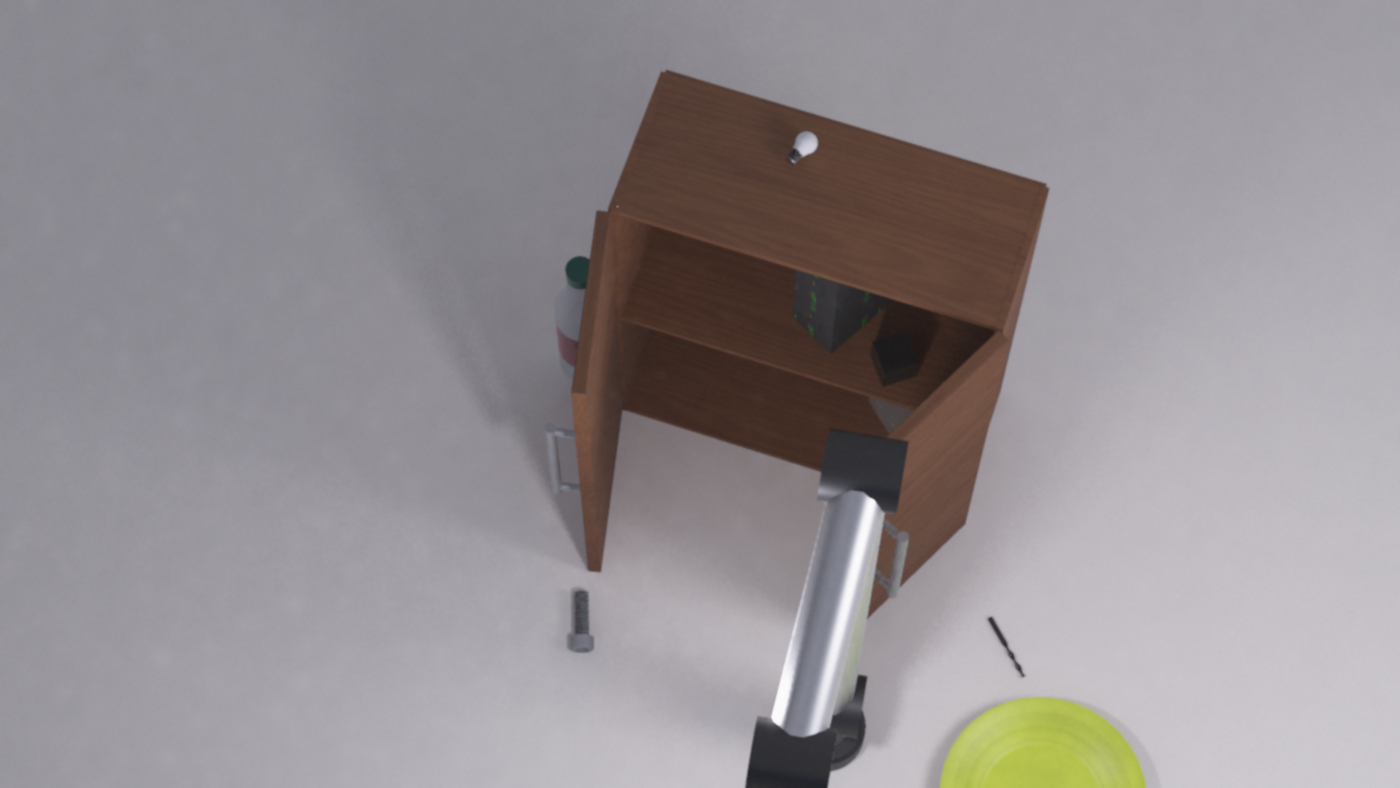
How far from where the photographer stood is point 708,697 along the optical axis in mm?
3211

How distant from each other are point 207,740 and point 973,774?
2.600 feet

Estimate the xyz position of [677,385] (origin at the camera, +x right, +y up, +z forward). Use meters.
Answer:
(-0.024, 0.009, 3.337)

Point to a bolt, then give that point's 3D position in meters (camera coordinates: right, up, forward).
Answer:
(581,624), at (-0.124, -0.241, 3.222)

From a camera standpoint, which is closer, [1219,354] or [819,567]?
[819,567]

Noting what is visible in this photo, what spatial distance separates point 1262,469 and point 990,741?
0.431 meters

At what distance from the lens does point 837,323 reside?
3022mm

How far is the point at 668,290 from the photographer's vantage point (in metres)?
3.112

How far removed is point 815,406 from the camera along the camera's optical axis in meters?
3.328

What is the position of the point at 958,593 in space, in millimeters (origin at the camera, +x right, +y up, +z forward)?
(273, -211, 3256)

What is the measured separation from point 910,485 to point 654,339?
50.7 cm

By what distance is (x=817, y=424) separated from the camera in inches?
130.73

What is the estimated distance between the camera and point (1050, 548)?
10.745ft

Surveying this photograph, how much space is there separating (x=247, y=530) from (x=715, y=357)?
53.6 cm

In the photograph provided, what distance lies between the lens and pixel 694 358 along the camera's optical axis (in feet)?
10.990

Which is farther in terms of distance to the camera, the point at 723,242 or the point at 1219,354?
the point at 1219,354

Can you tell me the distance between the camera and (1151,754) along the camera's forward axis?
3.189 metres

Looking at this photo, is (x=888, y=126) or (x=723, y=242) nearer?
(x=723, y=242)
